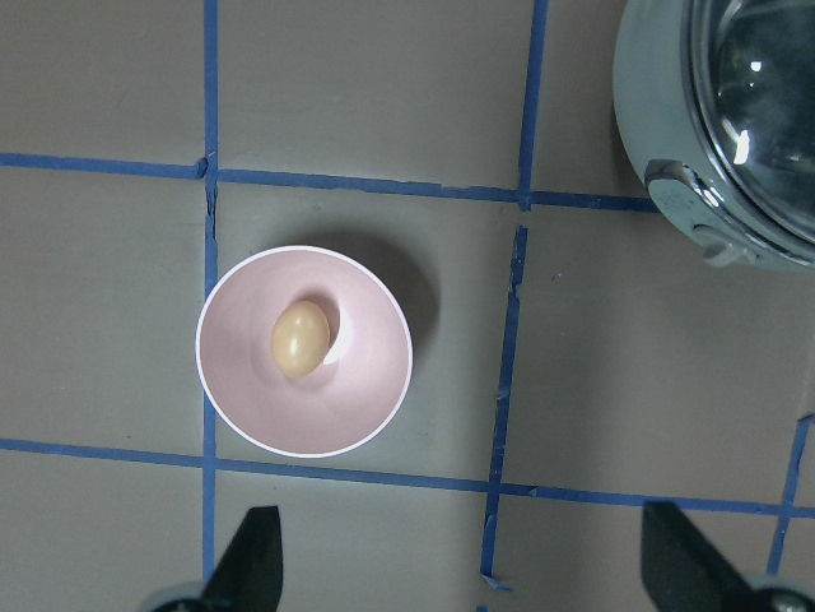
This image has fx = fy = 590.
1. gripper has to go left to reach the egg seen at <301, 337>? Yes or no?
Yes.
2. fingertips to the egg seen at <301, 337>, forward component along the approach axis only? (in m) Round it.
Approx. 0.27 m.
